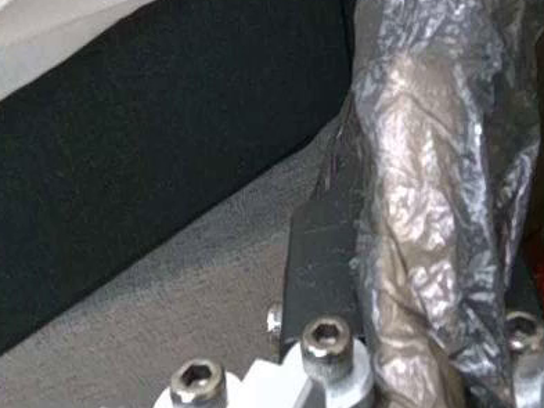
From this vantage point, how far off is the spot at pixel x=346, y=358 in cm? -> 9.8 centimetres.
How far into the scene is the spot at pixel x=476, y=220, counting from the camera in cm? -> 10.1 centimetres.
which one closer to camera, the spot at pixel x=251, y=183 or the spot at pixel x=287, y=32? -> The spot at pixel x=287, y=32.
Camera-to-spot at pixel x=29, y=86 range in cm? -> 34.0 centimetres.
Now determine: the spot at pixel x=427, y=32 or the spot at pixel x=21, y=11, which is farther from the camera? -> The spot at pixel x=21, y=11.
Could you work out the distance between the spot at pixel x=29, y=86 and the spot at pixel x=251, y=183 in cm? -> 15.5 centimetres.
